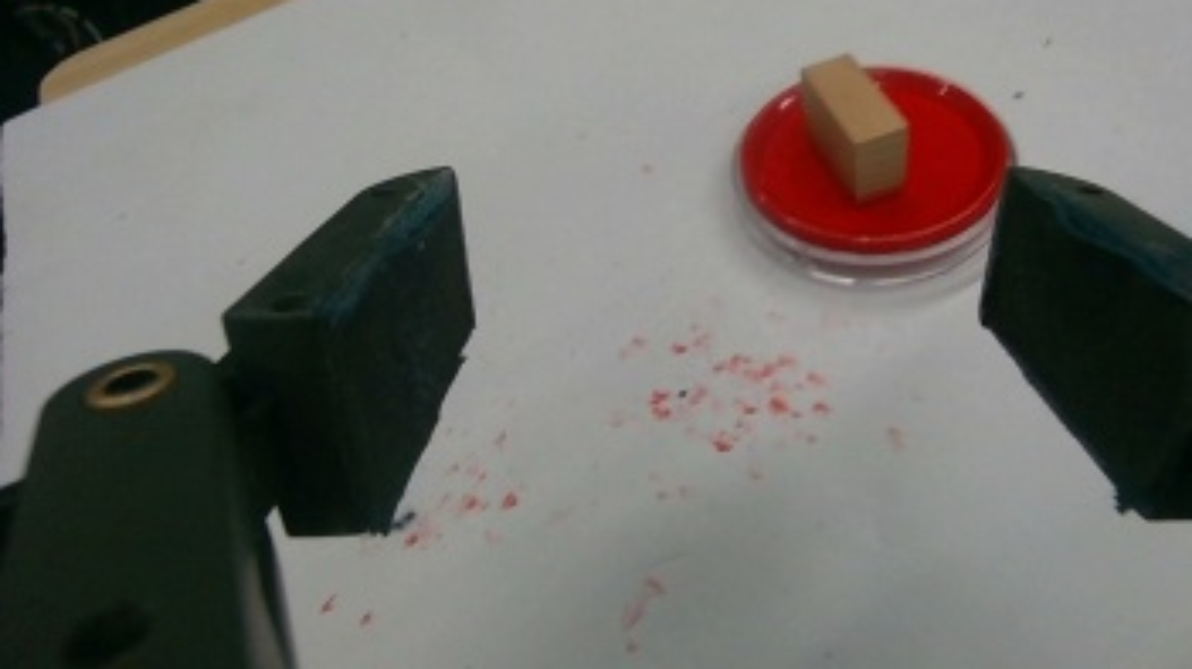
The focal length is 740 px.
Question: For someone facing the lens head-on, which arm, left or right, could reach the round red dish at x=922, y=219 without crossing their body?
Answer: Left.

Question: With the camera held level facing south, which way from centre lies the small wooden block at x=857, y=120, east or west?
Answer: West.

